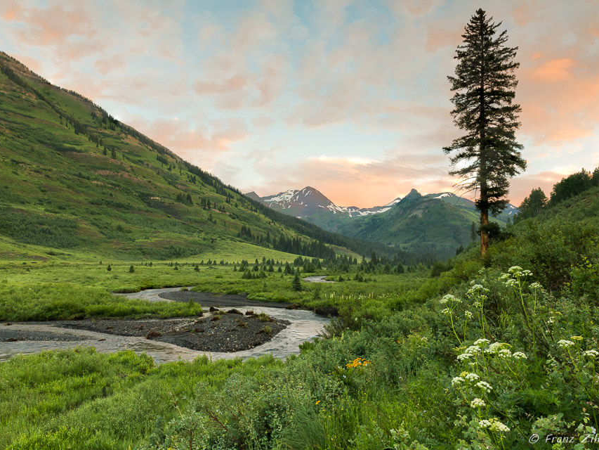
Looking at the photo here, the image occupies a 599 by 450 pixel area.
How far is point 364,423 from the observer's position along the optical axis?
14.2 feet

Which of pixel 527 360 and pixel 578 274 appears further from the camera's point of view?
pixel 578 274

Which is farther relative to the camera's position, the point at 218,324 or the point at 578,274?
the point at 218,324

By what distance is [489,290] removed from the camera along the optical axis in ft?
20.3

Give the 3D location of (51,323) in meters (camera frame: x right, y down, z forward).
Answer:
(-23.62, 9.39, 25.57)

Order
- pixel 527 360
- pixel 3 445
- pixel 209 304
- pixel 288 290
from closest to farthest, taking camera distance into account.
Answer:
pixel 527 360 < pixel 3 445 < pixel 209 304 < pixel 288 290

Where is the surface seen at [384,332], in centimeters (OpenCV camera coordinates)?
(344, 441, 1099)

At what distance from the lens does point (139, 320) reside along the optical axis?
2709 cm

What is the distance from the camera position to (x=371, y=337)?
1053 cm

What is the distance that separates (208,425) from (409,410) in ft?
11.8

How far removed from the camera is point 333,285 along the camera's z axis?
164ft

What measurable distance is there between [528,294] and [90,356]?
18172 mm

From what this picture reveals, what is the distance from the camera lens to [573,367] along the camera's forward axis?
2970mm

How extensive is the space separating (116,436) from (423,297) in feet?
56.3

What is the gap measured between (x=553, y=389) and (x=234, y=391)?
539 cm

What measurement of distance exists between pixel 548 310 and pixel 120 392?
13.0 m

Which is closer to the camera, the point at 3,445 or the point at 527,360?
the point at 527,360

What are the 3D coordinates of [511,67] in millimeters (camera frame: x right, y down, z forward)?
(15972, -11785, 20507)

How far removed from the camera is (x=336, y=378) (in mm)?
6951

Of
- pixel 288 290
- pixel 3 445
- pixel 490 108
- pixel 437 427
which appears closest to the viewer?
pixel 437 427

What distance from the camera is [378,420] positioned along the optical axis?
4.00m

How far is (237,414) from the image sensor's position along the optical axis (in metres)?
5.08

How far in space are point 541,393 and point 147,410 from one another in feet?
31.7
